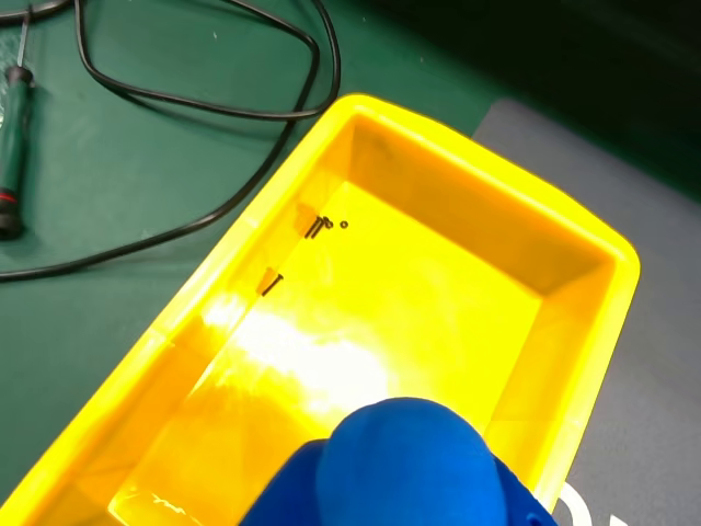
**Question:** Estimate, in the real 3D scene, the distance from the green worktop at (99,318) to the point at (241,409). Round it.
**Answer:** About 8 cm.

**Question:** Where along the depth axis is the point at (240,341), counting from the camera? Round it.
**Answer:** About 19 cm.

**Question:** distance from camera to the green worktop at (99,318)? Round it.
**Answer:** About 19 cm.

**Question:** Would you say the point at (16,213) lies more than 10 cm from where the camera is?
**Answer:** Yes.

**Question:** distance from camera to the point at (669,354)? Round it.
**Answer:** About 21 cm.

**Question:** how much deeper in the frame is the point at (631,206) than the point at (620,504)
Round it.
**Answer:** About 5 cm.

**Question:** What depth would a depth sensor at the camera report for the point at (169,275)? Round it.
**Answer:** About 20 cm.

**Question:** From where this photo was taken, how far away is the point at (241,409)? Round it.
**Answer:** About 18 cm.

